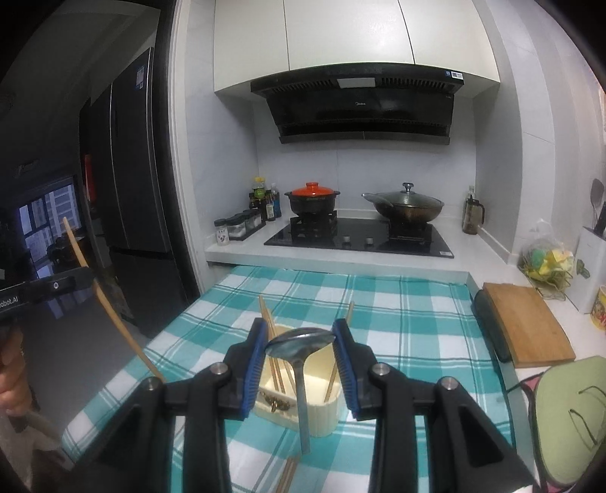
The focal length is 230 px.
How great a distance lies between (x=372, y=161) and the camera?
1.105 meters

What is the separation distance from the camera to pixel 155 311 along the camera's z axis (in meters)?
1.257

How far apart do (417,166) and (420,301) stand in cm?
79.2

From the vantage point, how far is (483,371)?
0.345 m

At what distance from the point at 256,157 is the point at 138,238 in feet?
2.717

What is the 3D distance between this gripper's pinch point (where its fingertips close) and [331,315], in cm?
48.9

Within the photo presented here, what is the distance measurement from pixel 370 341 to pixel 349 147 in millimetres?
1008

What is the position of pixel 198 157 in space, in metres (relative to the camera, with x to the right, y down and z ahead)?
(-0.421, -0.437, 0.838)

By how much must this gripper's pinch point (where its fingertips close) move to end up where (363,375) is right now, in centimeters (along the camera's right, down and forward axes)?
(2.2, 0.4, -5.4)

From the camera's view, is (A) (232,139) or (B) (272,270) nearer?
(B) (272,270)

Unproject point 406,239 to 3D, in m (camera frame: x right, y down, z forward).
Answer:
(0.444, -0.095, 0.882)

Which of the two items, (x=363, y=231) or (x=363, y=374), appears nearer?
(x=363, y=374)

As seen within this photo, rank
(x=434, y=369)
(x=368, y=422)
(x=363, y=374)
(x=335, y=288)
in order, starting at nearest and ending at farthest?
(x=363, y=374)
(x=368, y=422)
(x=434, y=369)
(x=335, y=288)

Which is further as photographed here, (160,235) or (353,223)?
(353,223)

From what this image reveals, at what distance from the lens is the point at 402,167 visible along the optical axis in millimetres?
1061

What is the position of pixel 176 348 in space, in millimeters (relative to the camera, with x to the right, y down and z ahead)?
(-310, 218, 502)

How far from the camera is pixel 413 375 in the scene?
390mm

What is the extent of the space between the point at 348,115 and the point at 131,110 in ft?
3.436

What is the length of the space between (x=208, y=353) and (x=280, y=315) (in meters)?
0.217

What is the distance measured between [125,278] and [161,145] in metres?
1.042

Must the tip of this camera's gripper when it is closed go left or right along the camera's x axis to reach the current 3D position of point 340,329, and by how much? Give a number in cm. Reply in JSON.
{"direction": "right", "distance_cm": 1.9}

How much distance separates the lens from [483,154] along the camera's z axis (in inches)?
30.50

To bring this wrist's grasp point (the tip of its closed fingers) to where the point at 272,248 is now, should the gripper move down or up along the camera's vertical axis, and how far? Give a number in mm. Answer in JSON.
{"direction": "up", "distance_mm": 90}

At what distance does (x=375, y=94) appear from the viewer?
79.2cm

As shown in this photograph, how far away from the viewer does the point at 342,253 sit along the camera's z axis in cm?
82.7

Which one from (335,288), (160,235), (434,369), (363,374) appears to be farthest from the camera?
(160,235)

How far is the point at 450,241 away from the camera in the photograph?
2.834 ft
